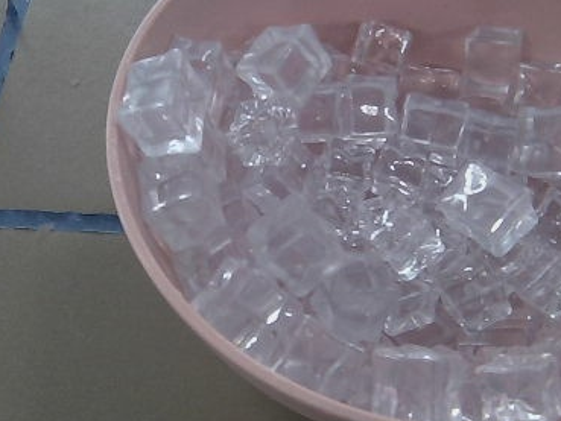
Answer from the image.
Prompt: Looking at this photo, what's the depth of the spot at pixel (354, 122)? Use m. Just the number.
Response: 0.264

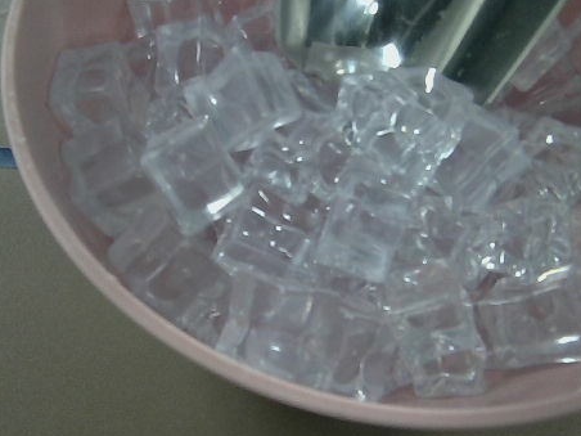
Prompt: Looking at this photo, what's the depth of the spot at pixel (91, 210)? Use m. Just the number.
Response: 0.154

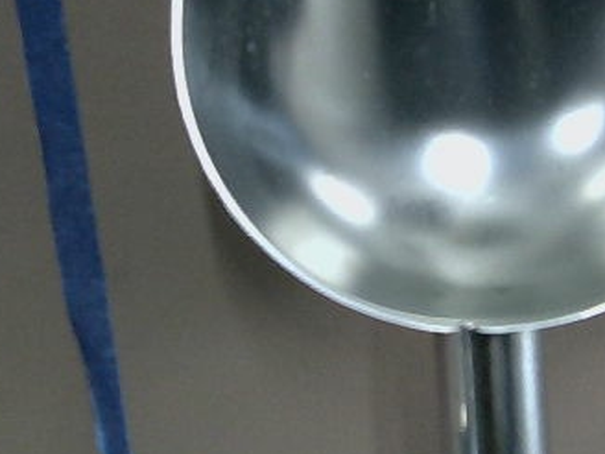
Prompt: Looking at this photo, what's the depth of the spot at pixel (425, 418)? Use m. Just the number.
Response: 0.199

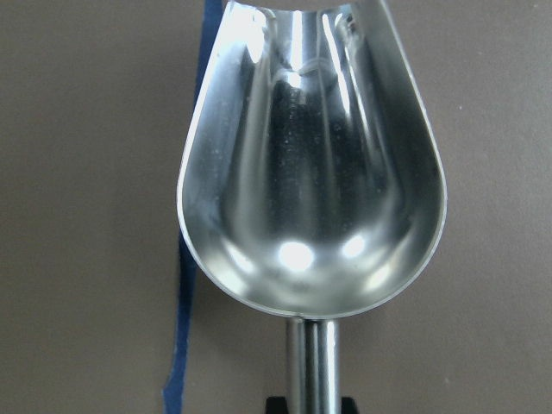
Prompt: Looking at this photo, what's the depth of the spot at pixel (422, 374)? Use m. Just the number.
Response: 0.181

